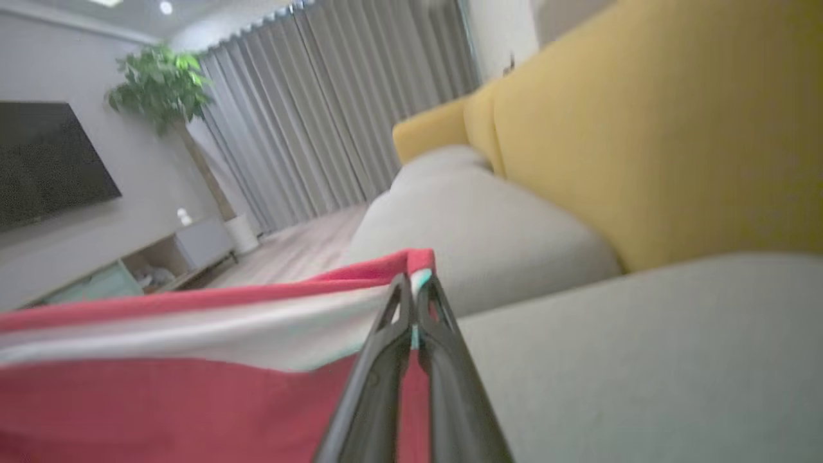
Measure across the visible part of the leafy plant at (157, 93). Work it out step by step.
Actual span ≈ 62.3 cm
Opposite edges: (145, 116), (179, 53)
Apparent span = √((179 - 145)² + (116 - 53)²) = 72 px
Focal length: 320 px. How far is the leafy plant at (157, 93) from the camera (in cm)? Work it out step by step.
Distance from the camera = focal length × actual span / apparent span = 320 × 62.3 / 72 = 276.9 cm
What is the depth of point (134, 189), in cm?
252.4
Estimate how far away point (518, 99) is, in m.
0.962
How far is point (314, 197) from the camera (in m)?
3.779
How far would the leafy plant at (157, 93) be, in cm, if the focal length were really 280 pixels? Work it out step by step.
Distance from the camera = focal length × actual span / apparent span = 280 × 62.3 / 72 = 242.3 cm
